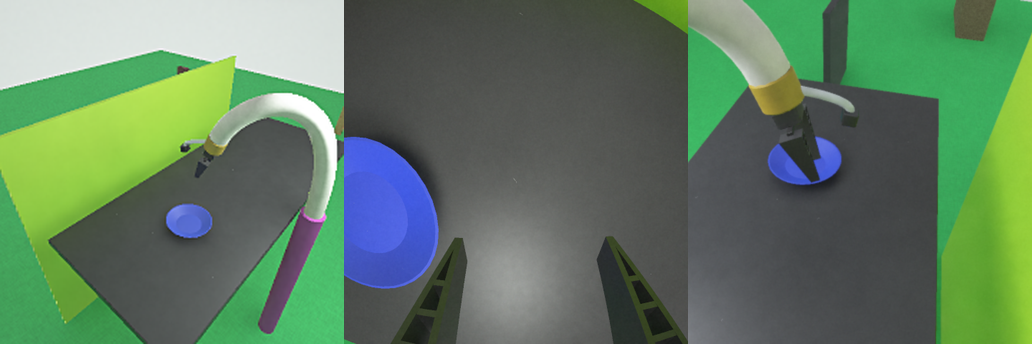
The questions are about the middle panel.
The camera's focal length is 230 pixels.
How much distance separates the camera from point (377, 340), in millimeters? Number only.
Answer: 253
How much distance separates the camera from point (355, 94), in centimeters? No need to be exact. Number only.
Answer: 19
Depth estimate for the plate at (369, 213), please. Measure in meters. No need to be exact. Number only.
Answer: 0.21
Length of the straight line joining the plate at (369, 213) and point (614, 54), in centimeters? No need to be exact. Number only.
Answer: 31
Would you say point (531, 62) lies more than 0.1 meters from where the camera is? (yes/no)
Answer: Yes.
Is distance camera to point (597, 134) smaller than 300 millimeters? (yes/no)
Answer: Yes.
